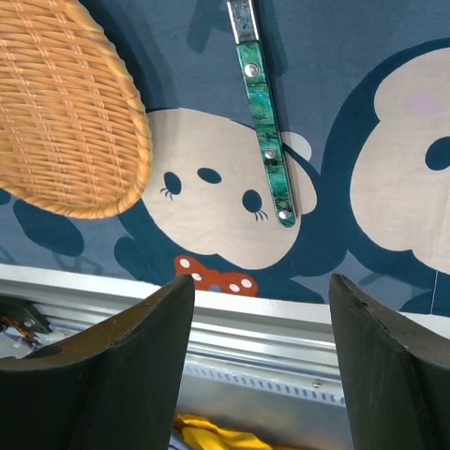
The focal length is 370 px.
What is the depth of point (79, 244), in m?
0.339
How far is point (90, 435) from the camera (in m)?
0.064
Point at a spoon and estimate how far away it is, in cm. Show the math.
Pixel: (266, 141)
Endpoints: (252, 115), (274, 110)
Size in the image = √((274 - 252)² + (115 - 110)²) = 23 px
True size ≈ 1.2 cm
Depth = focal length · true size / size in the image = 370 · 1.2 / 23 = 19.3 cm
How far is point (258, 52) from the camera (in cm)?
16.5
